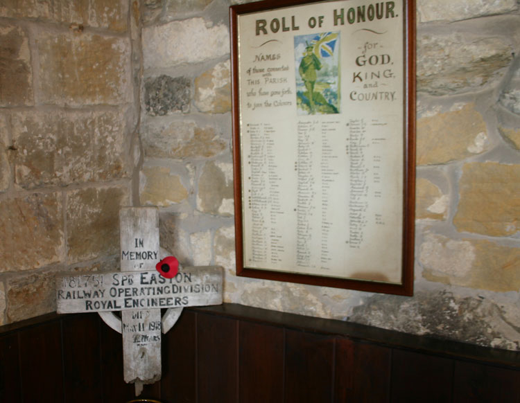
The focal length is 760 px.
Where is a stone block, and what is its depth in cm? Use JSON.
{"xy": [68, 147], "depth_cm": 259.1}
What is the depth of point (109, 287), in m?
2.576
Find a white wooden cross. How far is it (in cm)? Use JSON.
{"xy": [139, 294], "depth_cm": 259.0}
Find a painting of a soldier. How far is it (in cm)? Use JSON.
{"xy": [317, 73], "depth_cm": 240.9}
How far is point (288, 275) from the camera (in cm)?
253.5
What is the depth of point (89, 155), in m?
2.659
